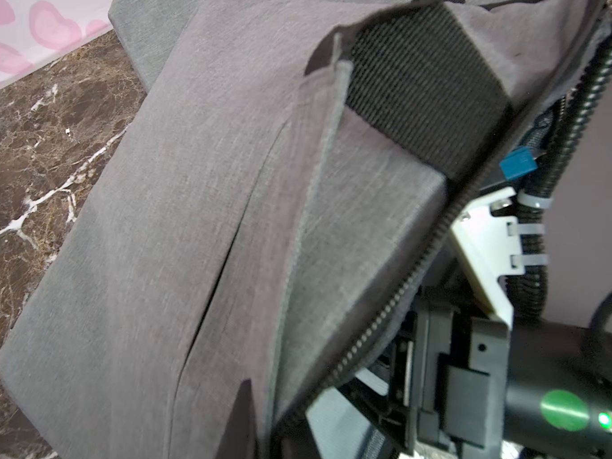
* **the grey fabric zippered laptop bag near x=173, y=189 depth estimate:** 0.179 m
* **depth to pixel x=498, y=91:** 0.088 m
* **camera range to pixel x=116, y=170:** 0.233 m
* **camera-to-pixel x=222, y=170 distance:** 0.162 m
